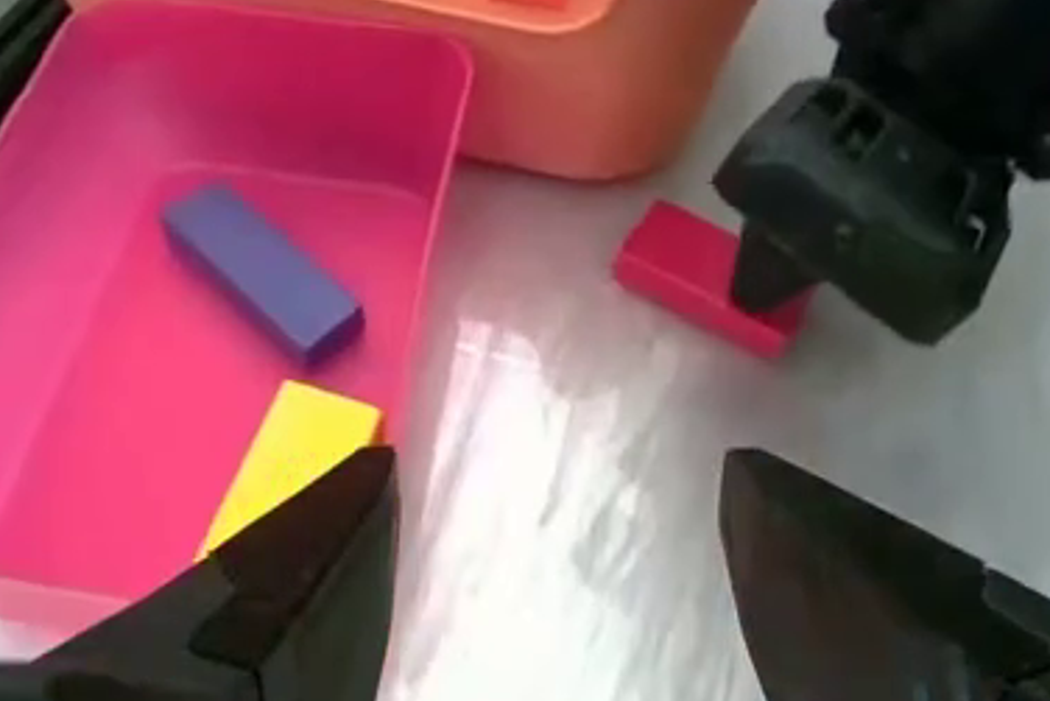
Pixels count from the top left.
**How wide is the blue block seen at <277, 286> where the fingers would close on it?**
2.6cm.

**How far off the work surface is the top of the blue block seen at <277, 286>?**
1.9cm.

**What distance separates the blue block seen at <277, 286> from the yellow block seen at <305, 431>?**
6.4cm.

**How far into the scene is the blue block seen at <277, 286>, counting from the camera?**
28.1cm.

